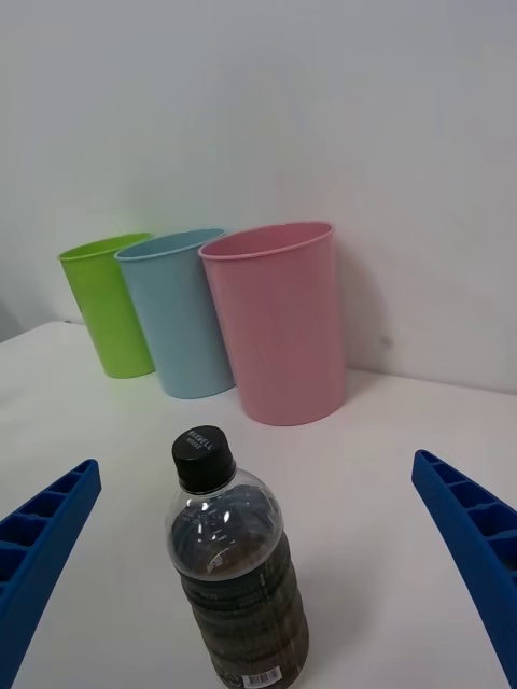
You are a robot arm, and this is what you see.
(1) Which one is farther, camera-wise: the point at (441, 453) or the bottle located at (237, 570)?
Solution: the point at (441, 453)
